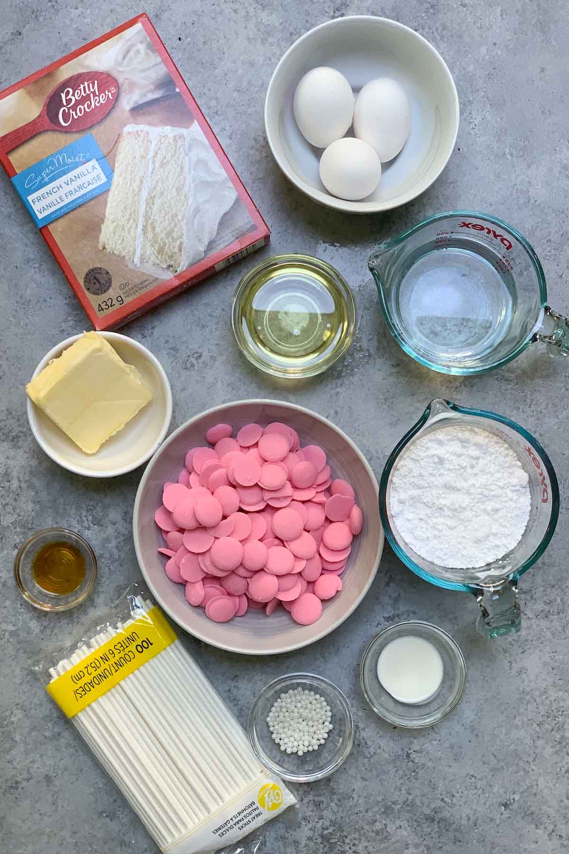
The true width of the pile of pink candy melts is 138 millimetres.
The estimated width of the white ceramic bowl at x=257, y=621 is 176 millimetres.
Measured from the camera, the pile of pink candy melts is 625 millimetres away.
